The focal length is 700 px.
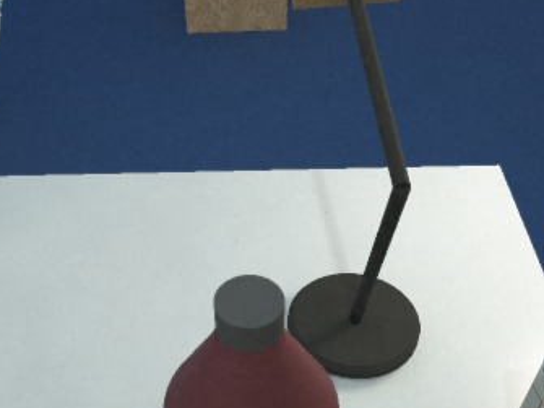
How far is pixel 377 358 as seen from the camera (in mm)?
628

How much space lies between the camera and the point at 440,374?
63.8cm

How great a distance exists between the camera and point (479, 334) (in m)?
0.674

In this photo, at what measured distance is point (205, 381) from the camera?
12.08 inches

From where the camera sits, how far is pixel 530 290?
71.8 cm
